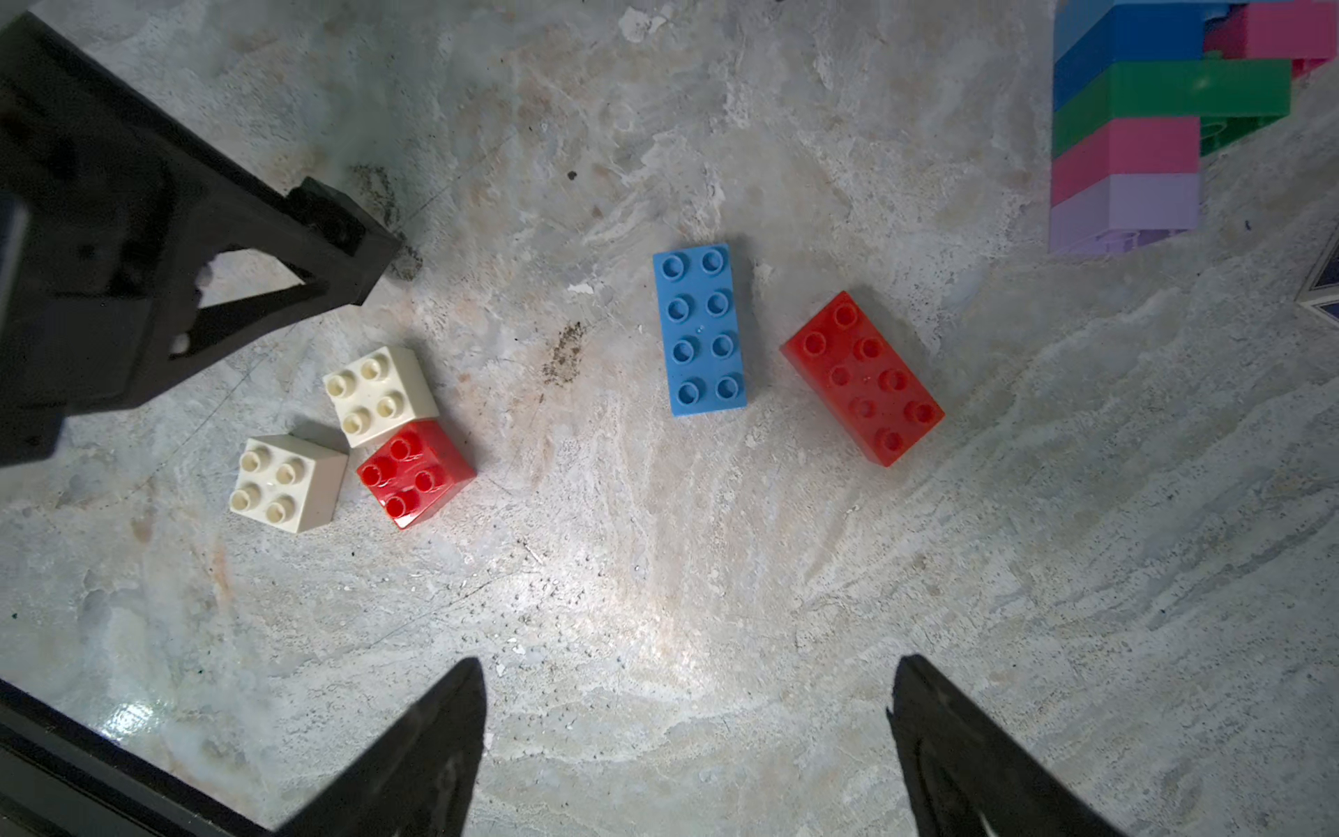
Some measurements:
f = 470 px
The blue oblong lego brick near [694, 274] measures 3 centimetres across.
